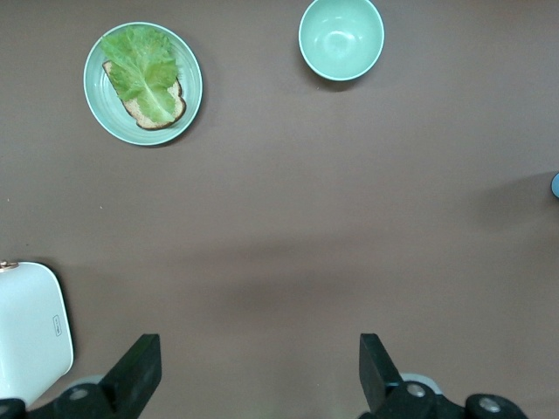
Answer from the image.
How far off is the point at (260,35) from whoever took this picture? Reply in plain English.
It's about 578mm away.
Depth to the point at (69,56), please. Reply in plain English.
Maybe 581mm.
Say whether the point at (210,240) is located less than 1300mm from the camera that shot this.
yes
Looking at this photo, what's the depth of the point at (388,76)? Reply in plain English.
Close to 589mm.
i need the depth for the point at (291,140)
Reply in plain English.
The point at (291,140) sits about 604mm away.
Let me know the depth of the point at (421,343). Reply in plain English.
Roughly 663mm from the viewpoint.
the depth at the point at (484,312)? Reply in plain English.
Depth: 654mm.
How much distance lies between the point at (260,35) and the point at (69,56), point to point? Reply in plain English.
Roughly 333mm in a straight line.
